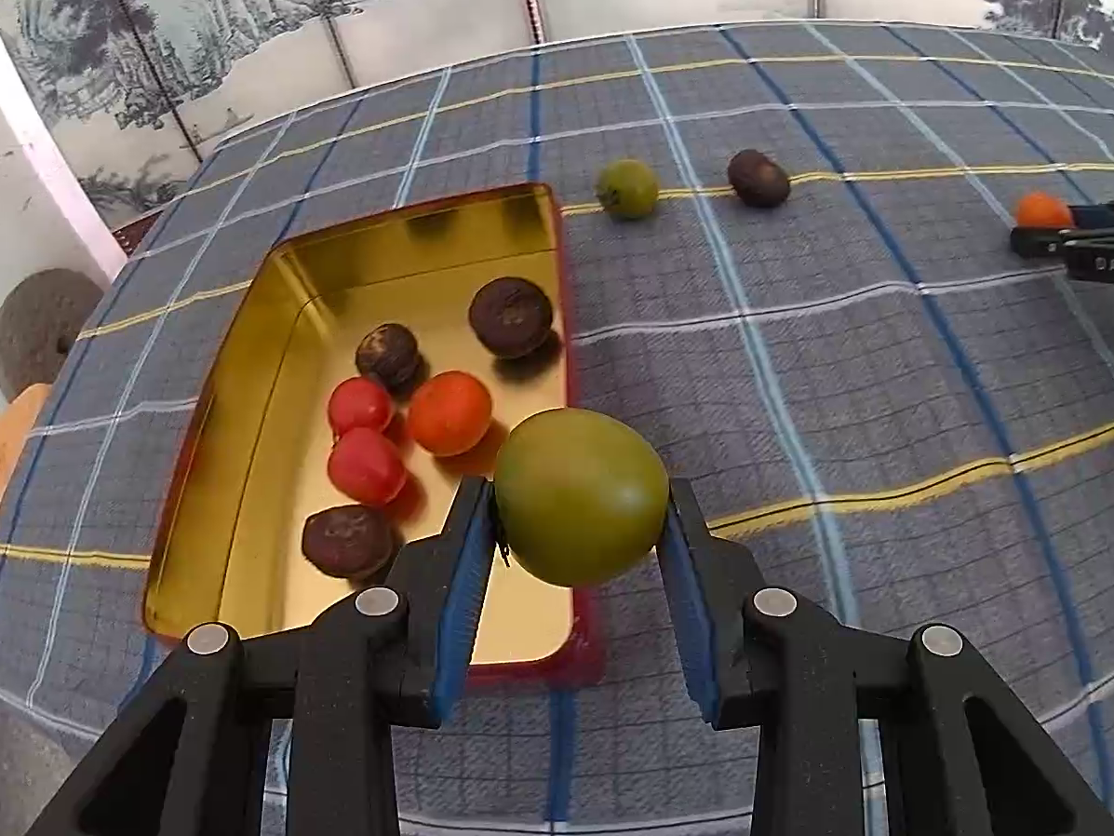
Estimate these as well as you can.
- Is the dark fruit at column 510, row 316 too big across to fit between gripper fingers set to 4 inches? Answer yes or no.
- No
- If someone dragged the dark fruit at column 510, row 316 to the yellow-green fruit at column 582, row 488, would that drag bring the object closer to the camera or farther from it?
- Closer
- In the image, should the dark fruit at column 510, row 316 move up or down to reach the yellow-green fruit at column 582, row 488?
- Down
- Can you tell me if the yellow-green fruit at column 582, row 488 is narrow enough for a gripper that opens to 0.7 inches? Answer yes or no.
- No
